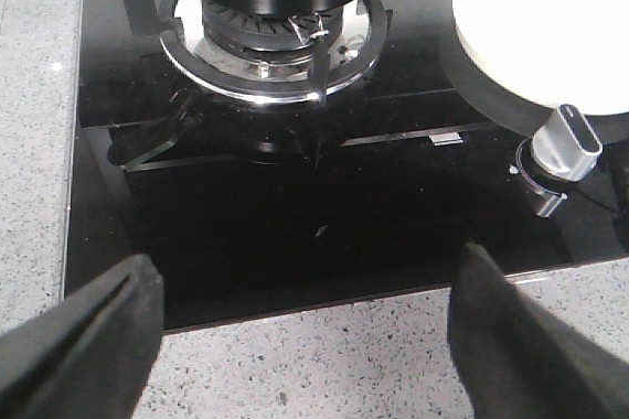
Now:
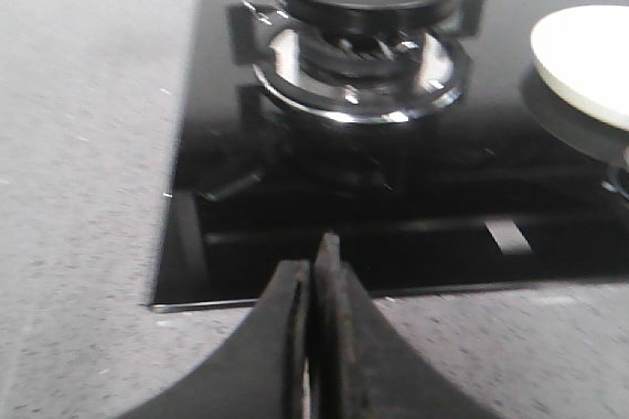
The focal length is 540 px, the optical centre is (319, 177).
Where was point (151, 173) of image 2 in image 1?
[51, 178]
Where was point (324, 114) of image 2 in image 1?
[236, 94]
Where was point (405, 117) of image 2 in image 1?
[321, 96]
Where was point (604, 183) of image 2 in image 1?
[511, 167]
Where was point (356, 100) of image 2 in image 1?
[270, 78]
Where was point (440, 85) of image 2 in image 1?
[358, 55]
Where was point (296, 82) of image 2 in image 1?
[203, 55]
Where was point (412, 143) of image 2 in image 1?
[329, 128]
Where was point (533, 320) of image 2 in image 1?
[438, 323]
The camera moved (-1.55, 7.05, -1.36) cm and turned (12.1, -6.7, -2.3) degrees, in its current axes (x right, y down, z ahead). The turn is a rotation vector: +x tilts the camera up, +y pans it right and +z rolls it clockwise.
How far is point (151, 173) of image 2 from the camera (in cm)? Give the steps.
In image 1: (51, 178)
Lens distortion: small
Corrected for the turn = (51, 178) rotated by (-12.1, 6.7, 2.3) degrees = (119, 282)
Shift in y = 282 − 173 = 109 px
Pixels from centre = 282 − 177 = 105 px
Depth = (focal length × move down − pixels from centre × move ahead) ÷ shift = (540 × 7.05 − 105 × (-1.36)) ÷ 109 = (3807 − (-142.8)) ÷ 109 = 3949.8 ÷ 109 = 36.2 cm
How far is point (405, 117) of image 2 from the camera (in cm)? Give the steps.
In image 1: (321, 96)
Lens distortion: small
Corrected for the turn = (321, 96) rotated by (-12.1, 6.7, 2.3) degrees = (385, 212)
Shift in y = 212 − 117 = 95 px
Pixels from centre = 212 − 177 = 35 px
Depth = (focal length × move down − pixels from centre × move ahead) ÷ shift = (540 × 7.05 − 35 × (-1.36)) ÷ 95 = (3807 − (-47.6)) ÷ 95 = 3854.6 ÷ 95 = 40.6 cm
